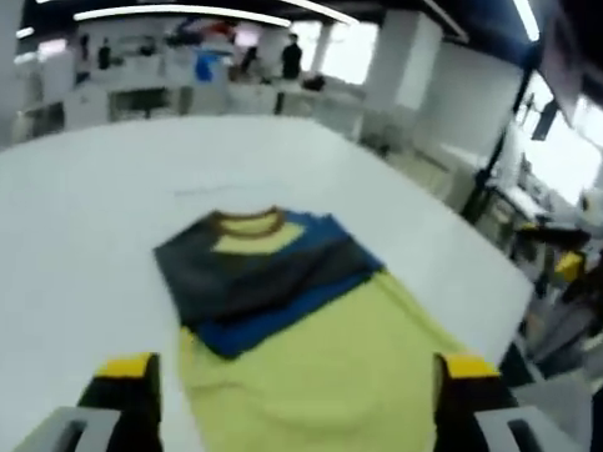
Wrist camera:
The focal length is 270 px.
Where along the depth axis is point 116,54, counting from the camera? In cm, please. roughly 391.9 cm
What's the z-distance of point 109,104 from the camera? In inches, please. roughly 63.1 in
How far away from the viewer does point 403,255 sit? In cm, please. roughly 48.5 cm
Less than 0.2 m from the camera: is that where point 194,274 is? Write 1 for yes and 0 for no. 0
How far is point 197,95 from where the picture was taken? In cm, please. roughly 195.3 cm
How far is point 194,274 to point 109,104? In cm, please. roughly 221.8 cm
